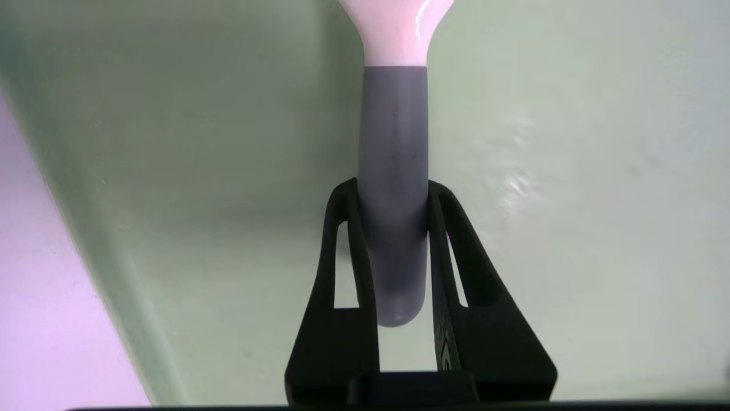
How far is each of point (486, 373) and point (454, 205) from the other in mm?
55

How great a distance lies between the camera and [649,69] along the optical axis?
0.437 ft

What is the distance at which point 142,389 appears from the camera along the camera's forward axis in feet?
0.583

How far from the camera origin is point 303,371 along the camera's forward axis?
68 millimetres

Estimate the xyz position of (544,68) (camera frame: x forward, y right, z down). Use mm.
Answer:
(131, 66, -48)

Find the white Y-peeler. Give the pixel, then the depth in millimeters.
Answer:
[394,170], 109 millimeters

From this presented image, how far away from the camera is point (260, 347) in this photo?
171 millimetres

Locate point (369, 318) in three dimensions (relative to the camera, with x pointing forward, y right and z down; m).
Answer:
(0.078, 0.002, 0.025)

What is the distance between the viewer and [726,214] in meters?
0.160

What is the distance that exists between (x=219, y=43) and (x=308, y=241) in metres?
0.079

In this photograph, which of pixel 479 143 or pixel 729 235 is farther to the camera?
pixel 729 235

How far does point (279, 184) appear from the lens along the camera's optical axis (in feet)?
0.463

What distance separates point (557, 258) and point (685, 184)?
0.195 feet

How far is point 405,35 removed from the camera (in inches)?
3.93

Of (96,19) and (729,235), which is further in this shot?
(729,235)

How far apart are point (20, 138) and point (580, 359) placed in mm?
263

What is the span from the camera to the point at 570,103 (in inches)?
5.36

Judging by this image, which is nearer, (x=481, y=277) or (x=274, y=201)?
(x=481, y=277)
